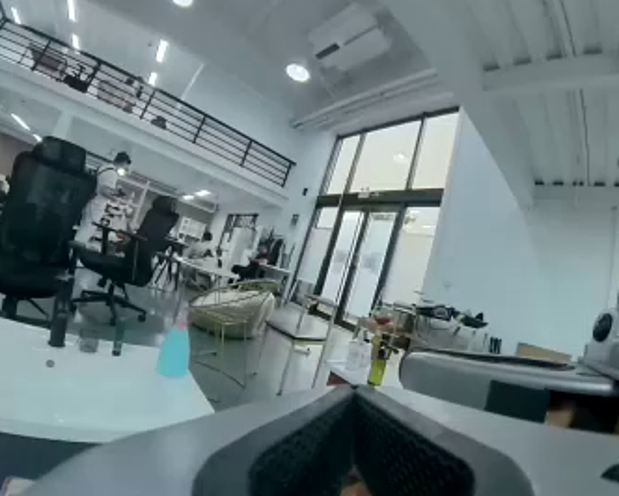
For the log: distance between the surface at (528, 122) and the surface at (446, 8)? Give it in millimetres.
approximately 1282 millimetres

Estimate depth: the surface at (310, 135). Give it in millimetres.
approximately 6831 millimetres

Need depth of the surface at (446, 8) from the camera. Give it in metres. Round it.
approximately 1.16 metres

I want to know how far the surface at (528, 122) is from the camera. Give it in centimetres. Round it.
approximately 181 centimetres

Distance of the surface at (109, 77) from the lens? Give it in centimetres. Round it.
approximately 438 centimetres

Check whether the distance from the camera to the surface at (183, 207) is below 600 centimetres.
no

